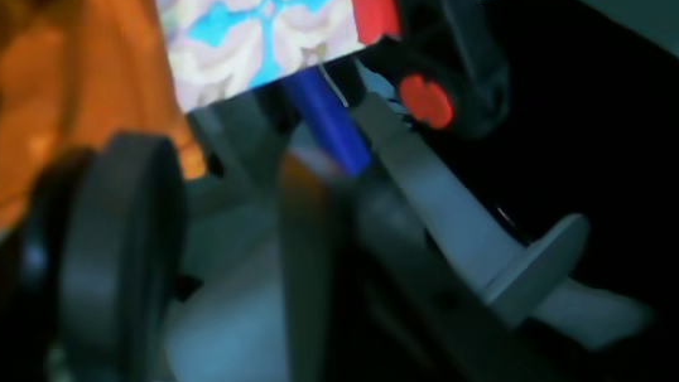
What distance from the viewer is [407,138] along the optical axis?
0.772 metres

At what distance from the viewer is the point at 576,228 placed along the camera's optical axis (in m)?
0.655

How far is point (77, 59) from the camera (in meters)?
0.155

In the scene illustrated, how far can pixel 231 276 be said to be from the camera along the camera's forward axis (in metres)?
0.811

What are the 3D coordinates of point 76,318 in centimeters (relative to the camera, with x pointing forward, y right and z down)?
(8.0, -3.3, 1.6)

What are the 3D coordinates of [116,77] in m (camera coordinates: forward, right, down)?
(0.162, -0.054, -0.028)

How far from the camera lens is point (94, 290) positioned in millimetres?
80

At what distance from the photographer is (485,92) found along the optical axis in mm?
237

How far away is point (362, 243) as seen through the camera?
0.093 meters

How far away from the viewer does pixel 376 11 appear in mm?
237

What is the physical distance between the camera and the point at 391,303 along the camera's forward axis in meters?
0.085

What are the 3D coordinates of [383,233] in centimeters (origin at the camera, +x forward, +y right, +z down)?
(9.5, 0.5, 0.6)
